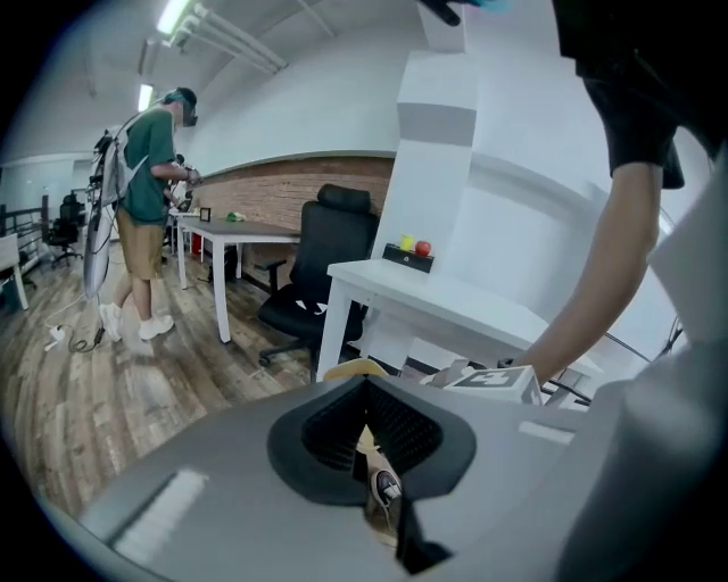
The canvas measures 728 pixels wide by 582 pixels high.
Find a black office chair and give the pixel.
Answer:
(324, 283)

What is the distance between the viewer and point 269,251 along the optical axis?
174.3cm

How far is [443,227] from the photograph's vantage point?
33.49 inches

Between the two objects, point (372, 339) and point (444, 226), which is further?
point (372, 339)

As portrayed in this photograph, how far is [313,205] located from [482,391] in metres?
1.255

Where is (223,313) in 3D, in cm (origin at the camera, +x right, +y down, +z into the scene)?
(-91.6, 15.3, 94.2)

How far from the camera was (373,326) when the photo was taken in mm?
1113

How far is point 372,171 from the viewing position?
1.119 meters

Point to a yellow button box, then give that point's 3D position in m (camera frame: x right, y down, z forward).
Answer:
[407, 244], at (0.230, -0.235, 0.869)

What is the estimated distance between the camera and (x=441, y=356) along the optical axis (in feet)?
3.715

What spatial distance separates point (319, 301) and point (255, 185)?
180.3cm

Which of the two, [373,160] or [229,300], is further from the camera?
[229,300]

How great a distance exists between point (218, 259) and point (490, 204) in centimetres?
165.5

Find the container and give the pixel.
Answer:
[354,367]

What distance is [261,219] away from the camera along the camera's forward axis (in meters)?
1.701

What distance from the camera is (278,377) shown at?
2.955 feet

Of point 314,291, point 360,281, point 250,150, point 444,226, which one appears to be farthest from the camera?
point 250,150

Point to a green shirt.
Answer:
(142, 205)

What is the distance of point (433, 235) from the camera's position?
0.879m

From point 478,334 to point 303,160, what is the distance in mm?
1840

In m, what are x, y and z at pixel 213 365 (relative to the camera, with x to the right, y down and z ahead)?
(-0.910, 0.459, 0.798)
